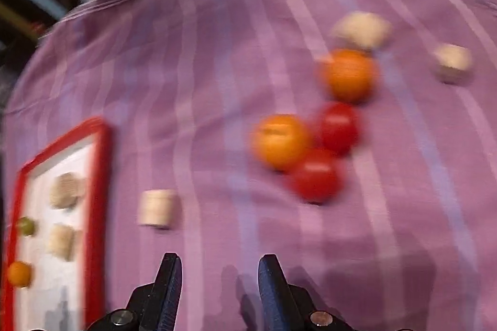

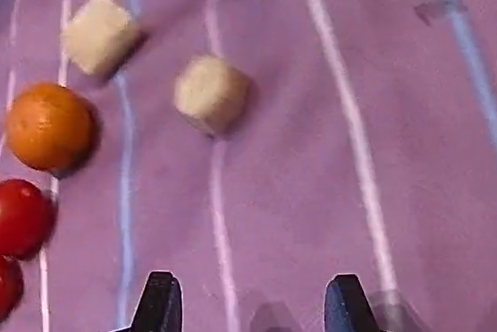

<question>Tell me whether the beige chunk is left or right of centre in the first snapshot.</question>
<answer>Left.</answer>
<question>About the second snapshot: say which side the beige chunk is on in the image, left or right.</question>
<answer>Left.</answer>
